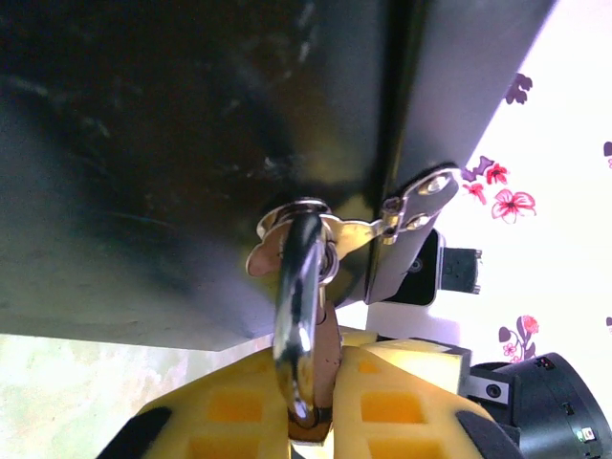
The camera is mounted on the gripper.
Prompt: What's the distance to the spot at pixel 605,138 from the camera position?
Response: 0.599 metres

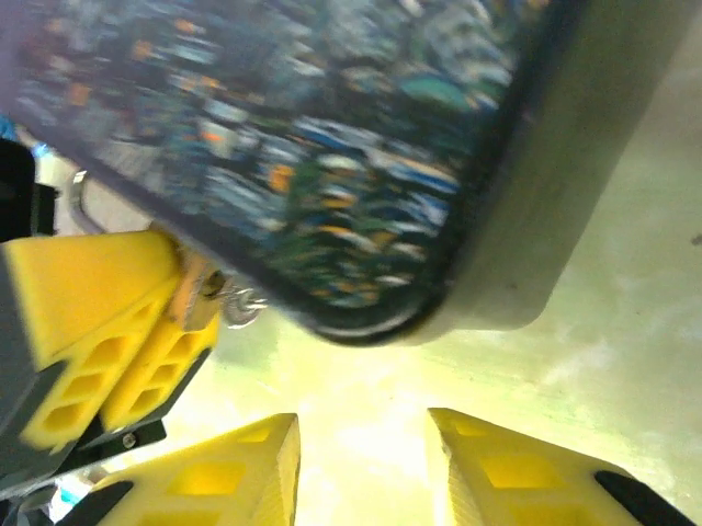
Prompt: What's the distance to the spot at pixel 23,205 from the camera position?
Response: 0.166 metres

